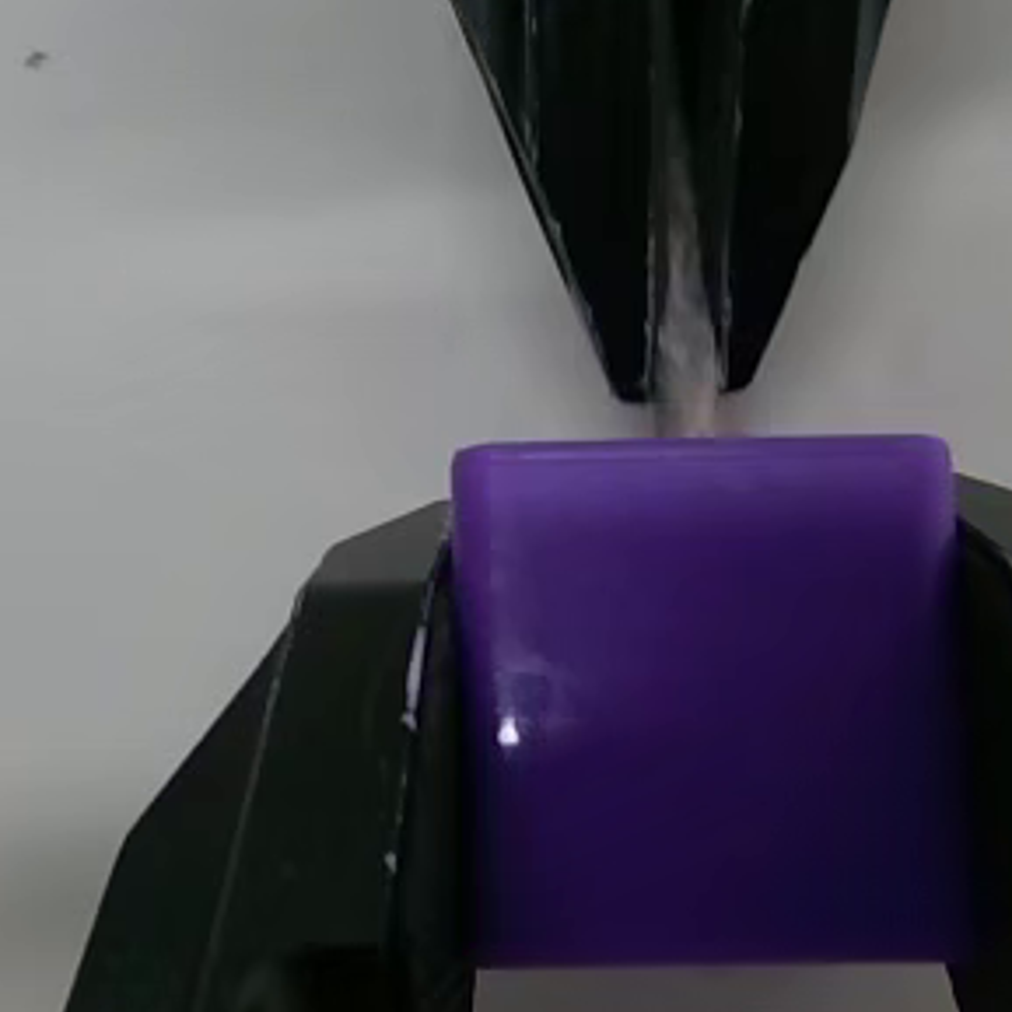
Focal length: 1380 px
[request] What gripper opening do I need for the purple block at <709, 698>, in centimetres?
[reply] 2.7 cm
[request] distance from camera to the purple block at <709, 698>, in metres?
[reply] 0.077 m
